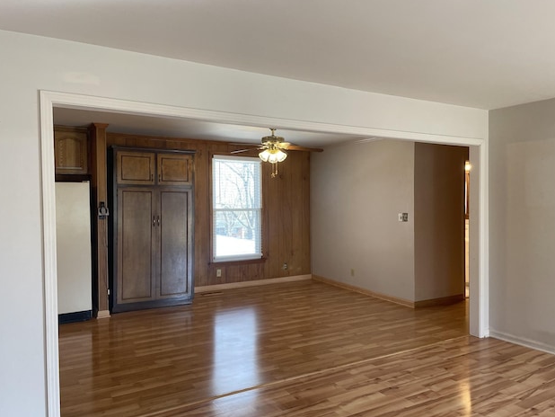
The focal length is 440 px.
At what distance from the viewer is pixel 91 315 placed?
538 centimetres

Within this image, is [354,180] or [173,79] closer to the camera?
[173,79]

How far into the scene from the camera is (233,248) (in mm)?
7320

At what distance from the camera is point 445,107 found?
427cm

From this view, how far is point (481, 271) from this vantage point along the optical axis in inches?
180

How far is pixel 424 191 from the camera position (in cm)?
595

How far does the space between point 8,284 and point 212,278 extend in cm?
473

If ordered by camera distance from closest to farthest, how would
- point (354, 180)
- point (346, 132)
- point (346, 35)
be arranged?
point (346, 35) < point (346, 132) < point (354, 180)

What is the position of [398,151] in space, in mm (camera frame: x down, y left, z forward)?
(-799, -1693, 6111)

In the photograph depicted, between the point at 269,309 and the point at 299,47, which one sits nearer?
the point at 299,47

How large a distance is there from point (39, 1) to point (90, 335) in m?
3.69

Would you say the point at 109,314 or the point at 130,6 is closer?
the point at 130,6

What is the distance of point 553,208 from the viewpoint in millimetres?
4041

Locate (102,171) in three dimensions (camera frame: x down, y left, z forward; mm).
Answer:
(-459, 2155, 5407)

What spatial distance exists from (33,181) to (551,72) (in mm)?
3556

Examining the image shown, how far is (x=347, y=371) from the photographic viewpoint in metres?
3.67

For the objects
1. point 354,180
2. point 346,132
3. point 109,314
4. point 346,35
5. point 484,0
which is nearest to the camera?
point 484,0

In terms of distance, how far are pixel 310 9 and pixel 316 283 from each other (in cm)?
604

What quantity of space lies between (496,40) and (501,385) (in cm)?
254

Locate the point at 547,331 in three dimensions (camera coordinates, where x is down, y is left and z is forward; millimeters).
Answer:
(1158, -2549, 4099)

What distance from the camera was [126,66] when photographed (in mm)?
2730

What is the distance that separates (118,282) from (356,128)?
12.3ft

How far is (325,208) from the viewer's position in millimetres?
7704
